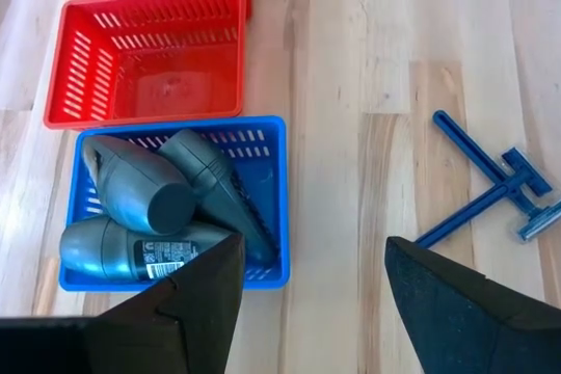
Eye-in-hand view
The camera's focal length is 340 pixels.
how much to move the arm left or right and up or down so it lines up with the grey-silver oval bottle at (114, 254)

left 116 millimeters, then down 53 millimeters

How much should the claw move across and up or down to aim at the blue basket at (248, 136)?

left 39 millimeters, then up 6 millimeters

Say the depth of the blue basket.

256 millimeters

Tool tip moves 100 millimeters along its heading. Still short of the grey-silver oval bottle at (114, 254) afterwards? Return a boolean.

false

